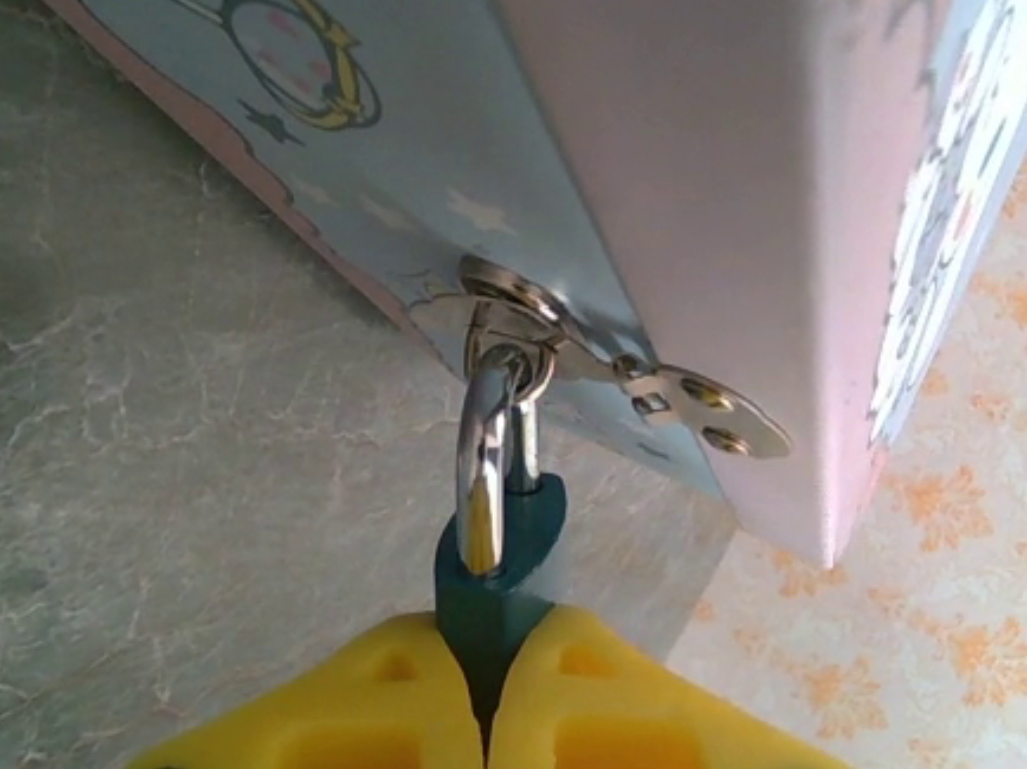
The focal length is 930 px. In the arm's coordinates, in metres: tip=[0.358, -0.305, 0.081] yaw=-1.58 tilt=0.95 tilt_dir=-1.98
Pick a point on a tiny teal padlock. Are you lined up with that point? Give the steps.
Tiny teal padlock: pixel (500, 614)
Where the gripper would land, going straight down: (90, 383)
Offset right in the image ≈ 0.000 m
Offset up in the image ≈ 0.015 m, ignoring height (the point only appears below the landing spot because of the viewpoint)
Image right, in the arm's axes = (cos(yaw), sin(yaw)) = (cos(-1.58), sin(-1.58)) = (-0.009, -1.000)
Image up, in the arm's axes = (-sin(yaw), cos(yaw)) = (1.000, -0.009)
Move = offset right * image right + offset up * image up = 0.000 * (-0.009, -1.000) + 0.015 * (1.000, -0.009) = (0.015, 0.000) m
New position = tip + move = (0.358, -0.305) + (0.015, 0.000) = (0.373, -0.305) m
Distance to move = sqrt(0.015^2 + 0.000^2) = 0.015 m
Lined up (within 0.02 m)? 0.015 < 0.02, so yes
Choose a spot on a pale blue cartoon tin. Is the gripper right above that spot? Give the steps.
Pale blue cartoon tin: pixel (673, 41)
Where the gripper would land, going straight down: (90, 383)
Offset right in the image ≈ 0.010 m
Offset up in the image ≈ 0.066 m
Image right, in the arm's axes = (cos(yaw), sin(yaw)) = (cos(-1.58), sin(-1.58)) = (-0.009, -1.000)
Image up, in the arm's axes = (-sin(yaw), cos(yaw)) = (1.000, -0.009)
Move = offset right * image right + offset up * image up = 0.010 * (-0.009, -1.000) + 0.066 * (1.000, -0.009) = (0.066, -0.011) m
New position = tip + move = (0.358, -0.305) + (0.066, -0.011) = (0.424, -0.316) m
Distance to move = sqrt(0.066^2 + (-0.011)^2) = 0.067 m
Lined up (within 0.02 m)? 0.067 >= 0.02, so no
